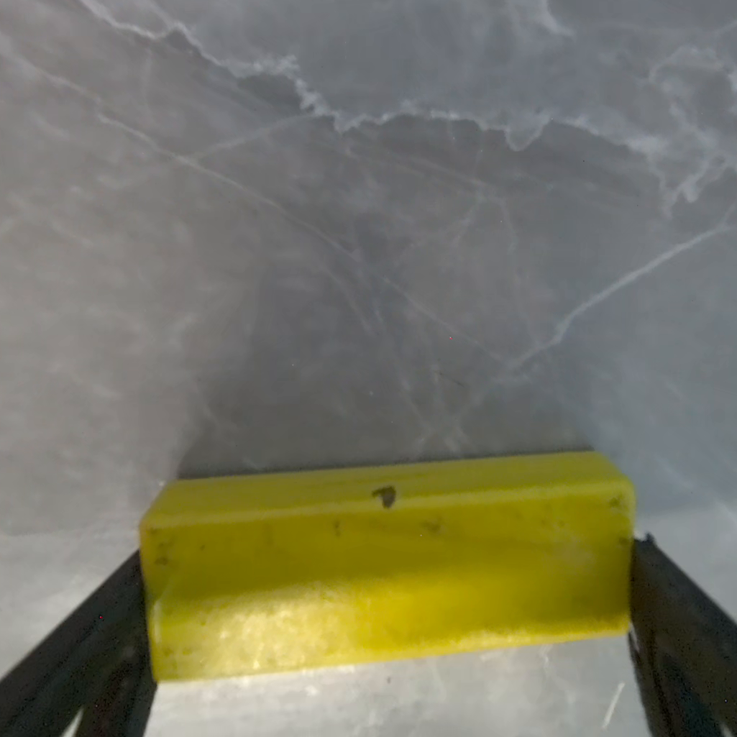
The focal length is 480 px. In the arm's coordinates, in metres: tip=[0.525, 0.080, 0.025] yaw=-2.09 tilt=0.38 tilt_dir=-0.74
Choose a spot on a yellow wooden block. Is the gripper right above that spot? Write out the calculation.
Yellow wooden block: at (388, 563)
Spot straight below the gripper: (403, 573)
Gap right in the image ≈ -0.004 m
Gap up in the image ≈ 0.008 m
Image right, in the arm's axes = (cos(yaw), sin(yaw)) = (cos(-2.09), sin(-2.09)) = (-0.496, -0.868)
Image up, in the arm's axes = (-sin(yaw), cos(yaw)) = (0.868, -0.496)
Move = gap right × image right + gap up × image up = -0.004 × (-0.496, -0.868) + 0.008 × (0.868, -0.496) = (0.009, 0.000) m
Goal = tip + move = (0.525, 0.080) + (0.009, 0.000) = (0.534, 0.080) m
Length of the move = √(0.009² + 0.000²) = 0.009 m
Lined up (within 0.02 m)? 0.009 < 0.02, so yes
